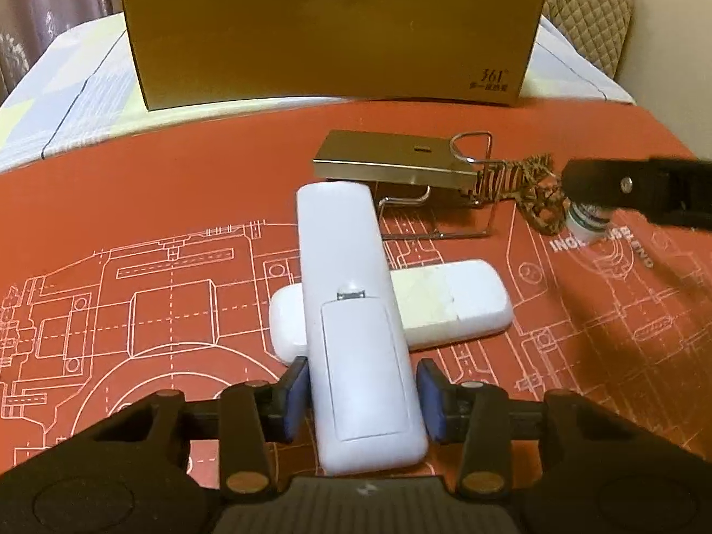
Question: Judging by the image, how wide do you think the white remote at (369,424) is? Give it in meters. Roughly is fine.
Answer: 0.04 meters wide.

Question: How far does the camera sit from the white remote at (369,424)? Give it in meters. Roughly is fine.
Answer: I'd say 0.13 meters.

